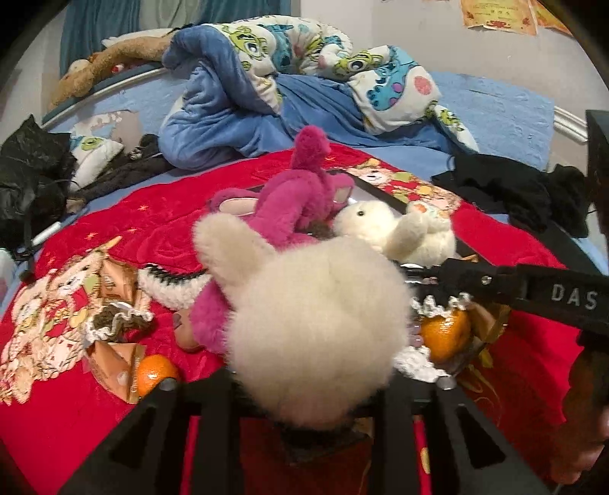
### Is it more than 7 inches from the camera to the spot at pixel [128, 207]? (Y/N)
Y

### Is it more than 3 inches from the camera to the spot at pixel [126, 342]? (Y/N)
Y

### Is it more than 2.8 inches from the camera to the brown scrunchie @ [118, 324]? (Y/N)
Y

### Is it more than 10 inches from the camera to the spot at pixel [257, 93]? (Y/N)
Y

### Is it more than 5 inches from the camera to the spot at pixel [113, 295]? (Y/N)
Y

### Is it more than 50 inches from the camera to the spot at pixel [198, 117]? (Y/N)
N

